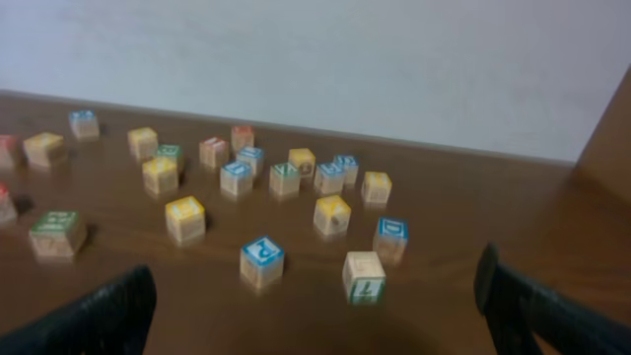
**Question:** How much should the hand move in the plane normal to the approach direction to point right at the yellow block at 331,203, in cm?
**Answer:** To center the yellow block at 331,203 on the tool axis, the gripper moves 2.1 centimeters right and 10.9 centimeters down.

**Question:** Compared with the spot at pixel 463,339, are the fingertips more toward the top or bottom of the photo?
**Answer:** The fingertips are closer to the top edge than the spot at pixel 463,339.

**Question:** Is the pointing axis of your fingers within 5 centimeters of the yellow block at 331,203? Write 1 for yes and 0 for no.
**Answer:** 0

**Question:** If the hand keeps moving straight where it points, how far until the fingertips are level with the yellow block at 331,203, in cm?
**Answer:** In the pointing direction, the distance still to close between the jaws and the yellow block at 331,203 is 24.8 centimeters.

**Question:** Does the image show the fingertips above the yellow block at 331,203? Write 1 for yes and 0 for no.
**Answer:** 0.

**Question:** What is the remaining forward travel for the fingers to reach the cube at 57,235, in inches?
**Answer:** Moving straight along its axis, the tool tip reaches the level of the cube at 57,235 after 6.2 inches.

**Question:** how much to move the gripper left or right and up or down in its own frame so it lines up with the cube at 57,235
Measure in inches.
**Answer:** The alignment correction needed for the cube at 57,235 in the gripper frame is 8.8 inches left and 3.6 inches down.

